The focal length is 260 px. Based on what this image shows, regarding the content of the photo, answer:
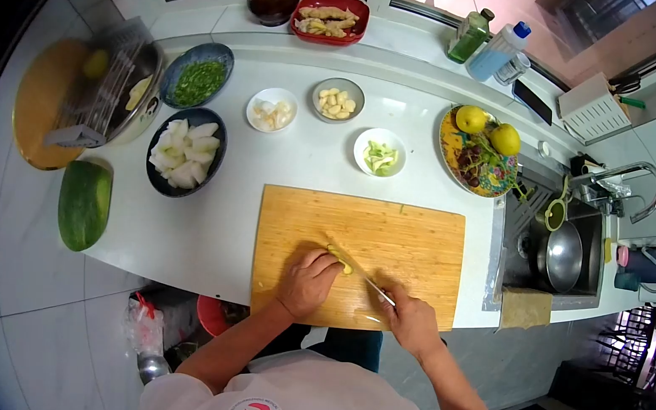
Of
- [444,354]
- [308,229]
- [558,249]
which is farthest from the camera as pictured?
[558,249]

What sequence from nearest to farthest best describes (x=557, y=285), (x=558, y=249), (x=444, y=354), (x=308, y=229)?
1. (x=444, y=354)
2. (x=308, y=229)
3. (x=557, y=285)
4. (x=558, y=249)

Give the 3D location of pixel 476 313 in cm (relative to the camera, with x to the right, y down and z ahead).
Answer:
(37.5, 27.1, 53.6)

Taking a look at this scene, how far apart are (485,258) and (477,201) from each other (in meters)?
0.148

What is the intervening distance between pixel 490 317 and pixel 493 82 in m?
0.625

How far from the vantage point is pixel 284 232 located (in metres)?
0.509

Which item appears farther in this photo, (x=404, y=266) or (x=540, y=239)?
(x=540, y=239)

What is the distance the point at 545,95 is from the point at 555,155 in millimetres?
222

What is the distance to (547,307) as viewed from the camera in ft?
1.812

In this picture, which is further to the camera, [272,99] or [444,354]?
[272,99]

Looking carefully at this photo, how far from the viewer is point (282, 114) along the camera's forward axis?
0.556 meters

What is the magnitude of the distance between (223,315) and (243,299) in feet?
2.881

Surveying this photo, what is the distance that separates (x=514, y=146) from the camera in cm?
52.3

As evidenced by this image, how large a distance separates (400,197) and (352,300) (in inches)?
9.42

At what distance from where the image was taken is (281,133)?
0.580m

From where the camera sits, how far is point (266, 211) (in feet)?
1.702

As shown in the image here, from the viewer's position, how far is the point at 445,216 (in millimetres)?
545

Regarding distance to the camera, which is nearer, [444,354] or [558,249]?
[444,354]

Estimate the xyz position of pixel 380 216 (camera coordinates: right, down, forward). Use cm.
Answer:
(10.7, 2.3, 52.7)

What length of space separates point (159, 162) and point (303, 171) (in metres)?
0.315

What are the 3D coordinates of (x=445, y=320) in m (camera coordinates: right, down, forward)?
(0.264, 0.261, 0.500)

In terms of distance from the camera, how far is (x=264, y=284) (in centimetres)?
49.0

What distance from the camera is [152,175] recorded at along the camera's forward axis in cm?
47.1
